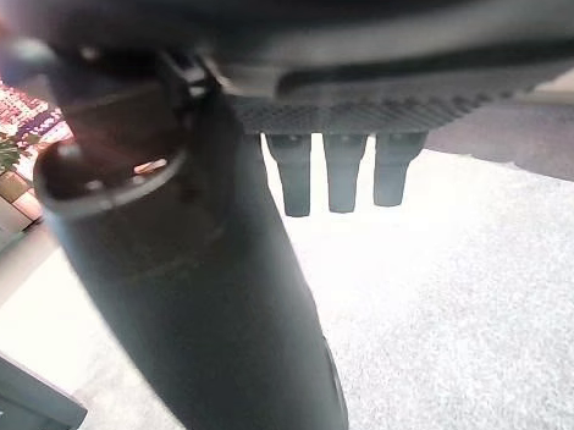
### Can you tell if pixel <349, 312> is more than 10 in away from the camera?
Yep

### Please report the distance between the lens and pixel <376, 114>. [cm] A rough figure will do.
~7 cm

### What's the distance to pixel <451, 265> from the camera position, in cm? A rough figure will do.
~58 cm

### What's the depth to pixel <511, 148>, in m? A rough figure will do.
~0.71 m

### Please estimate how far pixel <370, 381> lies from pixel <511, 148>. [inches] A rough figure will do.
~21 in

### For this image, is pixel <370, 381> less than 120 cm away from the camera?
Yep

